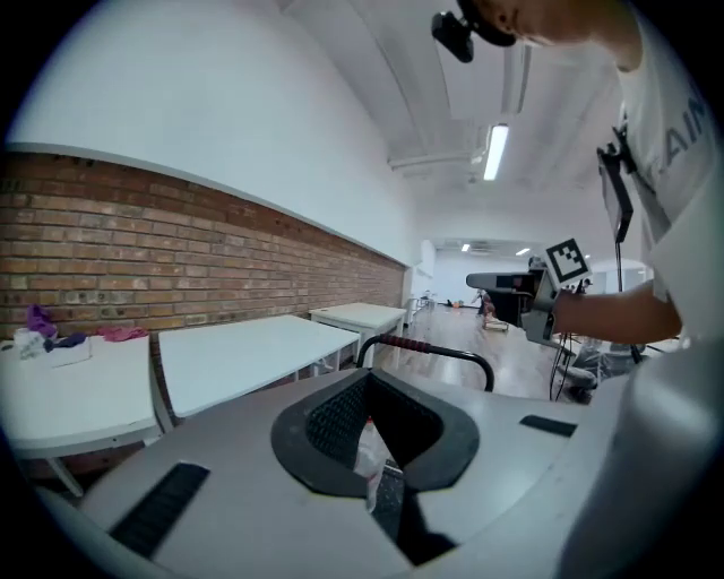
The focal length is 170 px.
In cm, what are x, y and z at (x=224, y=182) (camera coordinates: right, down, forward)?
(-63.4, -47.5, 57.0)

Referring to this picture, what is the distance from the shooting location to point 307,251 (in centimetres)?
126.4

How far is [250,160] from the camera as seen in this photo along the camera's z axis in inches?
25.41

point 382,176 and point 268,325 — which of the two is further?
point 382,176

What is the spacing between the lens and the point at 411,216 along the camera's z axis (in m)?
3.335

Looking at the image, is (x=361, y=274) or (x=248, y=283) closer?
(x=248, y=283)

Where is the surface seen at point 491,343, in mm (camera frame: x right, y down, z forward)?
(2485, 1096, 2830)

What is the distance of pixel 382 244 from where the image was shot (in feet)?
7.205

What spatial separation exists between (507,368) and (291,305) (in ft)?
8.982

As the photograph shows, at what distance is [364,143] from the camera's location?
1541mm

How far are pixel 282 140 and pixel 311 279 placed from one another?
3.246 feet

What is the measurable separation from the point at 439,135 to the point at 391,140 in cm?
72.0

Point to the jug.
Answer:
[368, 451]

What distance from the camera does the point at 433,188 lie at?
3241 millimetres

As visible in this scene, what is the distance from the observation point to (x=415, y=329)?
3.641 metres

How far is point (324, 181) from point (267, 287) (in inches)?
33.99

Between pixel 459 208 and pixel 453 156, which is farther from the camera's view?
pixel 459 208

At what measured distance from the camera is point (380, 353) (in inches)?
92.27
